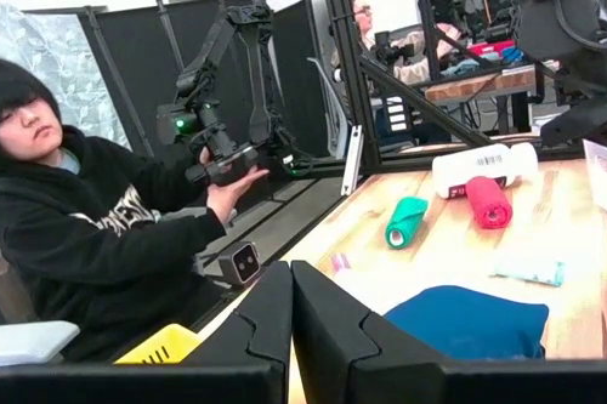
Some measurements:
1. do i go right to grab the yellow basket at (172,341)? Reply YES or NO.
NO
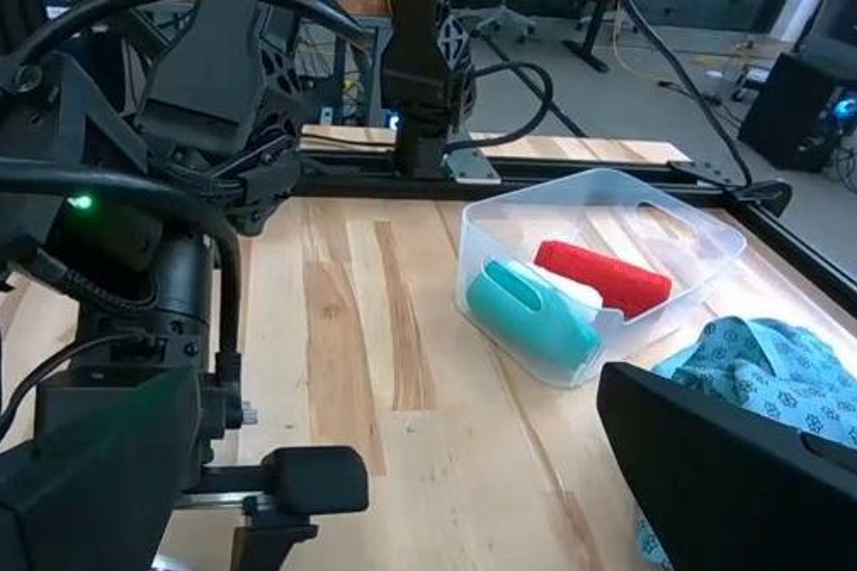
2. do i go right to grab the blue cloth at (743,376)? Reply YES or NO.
YES
